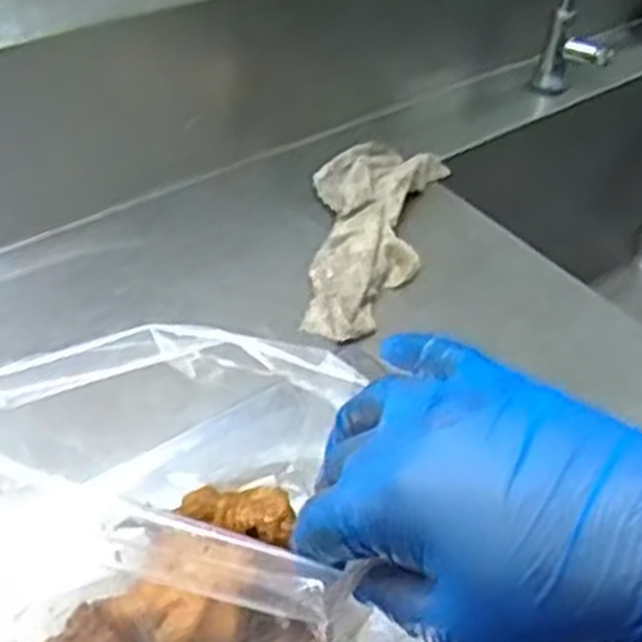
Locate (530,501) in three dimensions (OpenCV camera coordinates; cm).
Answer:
(6.1, 5.3, 29.1)

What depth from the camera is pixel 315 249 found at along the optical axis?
92.8 cm

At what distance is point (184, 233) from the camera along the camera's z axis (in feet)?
3.018

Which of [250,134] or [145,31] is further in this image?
[250,134]

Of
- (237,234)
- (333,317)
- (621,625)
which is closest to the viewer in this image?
(621,625)

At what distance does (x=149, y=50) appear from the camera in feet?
2.975

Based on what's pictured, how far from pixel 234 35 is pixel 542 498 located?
0.759 metres

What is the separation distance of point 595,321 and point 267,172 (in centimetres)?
34.8

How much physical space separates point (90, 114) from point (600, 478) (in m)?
0.698

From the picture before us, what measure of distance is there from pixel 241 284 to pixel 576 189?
81.6 cm

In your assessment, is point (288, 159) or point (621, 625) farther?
point (288, 159)

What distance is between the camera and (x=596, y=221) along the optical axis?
5.107ft

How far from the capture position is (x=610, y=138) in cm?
147.0

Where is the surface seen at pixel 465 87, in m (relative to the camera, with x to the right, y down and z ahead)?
(0.177, -0.284, 1.231)

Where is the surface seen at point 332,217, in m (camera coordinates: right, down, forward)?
(0.011, -0.097, 0.954)

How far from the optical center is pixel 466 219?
940mm

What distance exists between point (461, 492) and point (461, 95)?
100.2 cm

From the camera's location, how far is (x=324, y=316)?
845 millimetres

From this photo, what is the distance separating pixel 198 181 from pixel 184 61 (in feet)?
0.361

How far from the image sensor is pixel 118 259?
0.884m

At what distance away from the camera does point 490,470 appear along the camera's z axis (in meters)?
0.299

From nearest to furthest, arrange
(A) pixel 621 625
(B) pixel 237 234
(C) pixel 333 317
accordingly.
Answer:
(A) pixel 621 625, (C) pixel 333 317, (B) pixel 237 234
